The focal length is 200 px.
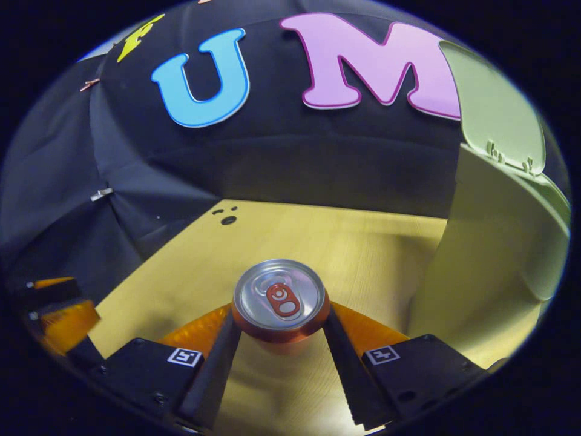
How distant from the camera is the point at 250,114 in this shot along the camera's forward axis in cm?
37.1

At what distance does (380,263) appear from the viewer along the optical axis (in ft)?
1.192

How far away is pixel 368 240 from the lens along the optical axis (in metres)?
0.428

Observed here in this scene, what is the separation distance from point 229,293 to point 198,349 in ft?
0.999

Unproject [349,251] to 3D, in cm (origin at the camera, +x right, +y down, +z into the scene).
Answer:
(13.0, 8.2, 40.8)

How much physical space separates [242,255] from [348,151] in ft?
1.188

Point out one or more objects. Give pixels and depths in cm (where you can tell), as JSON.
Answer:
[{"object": "wooden desktop", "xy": [353, 242], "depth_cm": 43.2}, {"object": "pale green bin", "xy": [492, 254]}, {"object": "red pop can", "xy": [280, 300], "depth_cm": 9.9}]

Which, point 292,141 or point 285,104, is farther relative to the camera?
point 292,141

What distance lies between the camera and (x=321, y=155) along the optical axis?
42.1cm

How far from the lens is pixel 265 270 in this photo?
11.3 cm

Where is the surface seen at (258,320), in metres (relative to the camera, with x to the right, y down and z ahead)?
(-0.016, 0.061, 0.089)

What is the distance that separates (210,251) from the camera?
0.472 metres

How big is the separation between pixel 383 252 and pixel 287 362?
315 mm

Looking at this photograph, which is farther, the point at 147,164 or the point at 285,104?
the point at 147,164

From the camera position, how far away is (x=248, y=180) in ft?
1.869

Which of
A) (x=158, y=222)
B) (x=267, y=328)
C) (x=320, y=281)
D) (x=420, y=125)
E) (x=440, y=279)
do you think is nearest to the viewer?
(x=267, y=328)

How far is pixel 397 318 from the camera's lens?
245 mm

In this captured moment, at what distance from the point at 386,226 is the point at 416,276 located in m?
0.185
